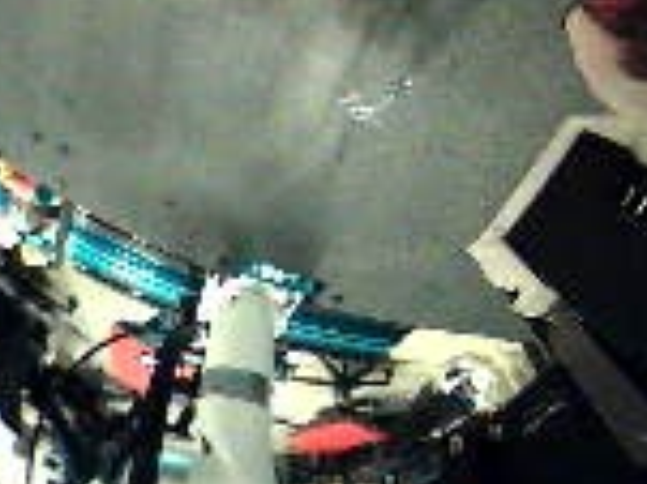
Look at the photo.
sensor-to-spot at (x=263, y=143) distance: 11 inches.
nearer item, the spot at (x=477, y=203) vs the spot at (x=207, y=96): The spot at (x=207, y=96).
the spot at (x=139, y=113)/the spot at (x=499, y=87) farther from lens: The spot at (x=139, y=113).
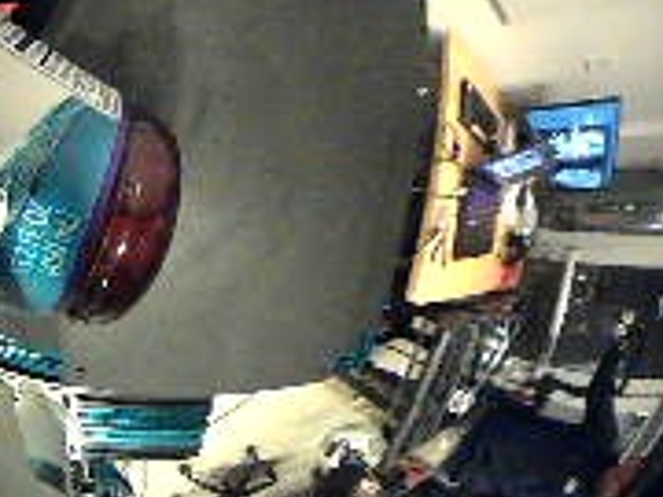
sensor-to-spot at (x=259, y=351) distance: 16 inches.
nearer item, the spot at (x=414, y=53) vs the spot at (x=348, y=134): The spot at (x=348, y=134).
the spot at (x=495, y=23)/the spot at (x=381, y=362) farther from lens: The spot at (x=381, y=362).
